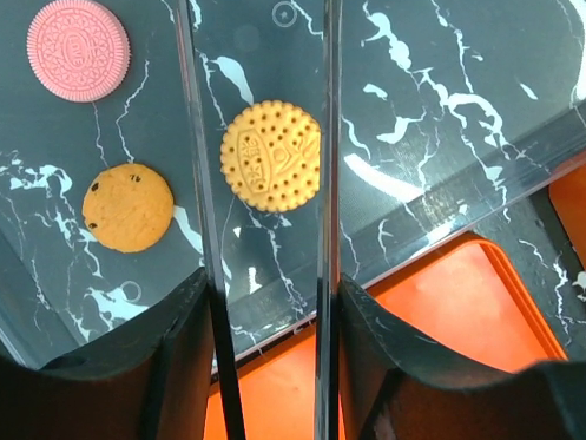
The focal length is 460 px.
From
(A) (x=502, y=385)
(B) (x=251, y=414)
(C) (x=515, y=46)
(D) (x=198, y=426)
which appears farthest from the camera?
(B) (x=251, y=414)

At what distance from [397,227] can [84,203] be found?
14.9cm

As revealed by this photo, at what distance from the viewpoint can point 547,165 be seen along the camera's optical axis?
0.213 m

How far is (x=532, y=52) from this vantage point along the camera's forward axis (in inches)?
8.12

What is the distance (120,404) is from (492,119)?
0.662 ft

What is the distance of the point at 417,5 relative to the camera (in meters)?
0.204

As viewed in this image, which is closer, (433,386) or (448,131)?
(433,386)

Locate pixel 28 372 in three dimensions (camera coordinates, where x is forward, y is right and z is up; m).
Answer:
(0.040, -0.023, -0.013)

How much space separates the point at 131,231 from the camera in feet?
0.702

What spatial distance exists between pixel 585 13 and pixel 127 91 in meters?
0.208

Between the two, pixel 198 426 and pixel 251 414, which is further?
pixel 251 414

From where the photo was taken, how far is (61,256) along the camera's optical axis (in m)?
0.225

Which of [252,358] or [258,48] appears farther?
[252,358]

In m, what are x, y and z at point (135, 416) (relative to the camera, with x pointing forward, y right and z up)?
(0.066, -0.023, -0.029)

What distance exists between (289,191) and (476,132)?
3.58 inches

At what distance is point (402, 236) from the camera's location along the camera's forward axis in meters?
0.221

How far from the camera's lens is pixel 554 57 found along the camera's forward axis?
20.6 cm

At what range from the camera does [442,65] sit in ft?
0.682

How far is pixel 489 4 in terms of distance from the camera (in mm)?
203

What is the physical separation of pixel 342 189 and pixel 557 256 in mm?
108

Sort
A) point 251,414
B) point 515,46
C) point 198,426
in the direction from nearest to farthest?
point 198,426
point 515,46
point 251,414

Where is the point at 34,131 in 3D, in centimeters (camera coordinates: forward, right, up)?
(21.6, -12.3, 4.2)

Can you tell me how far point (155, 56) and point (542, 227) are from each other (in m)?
0.198
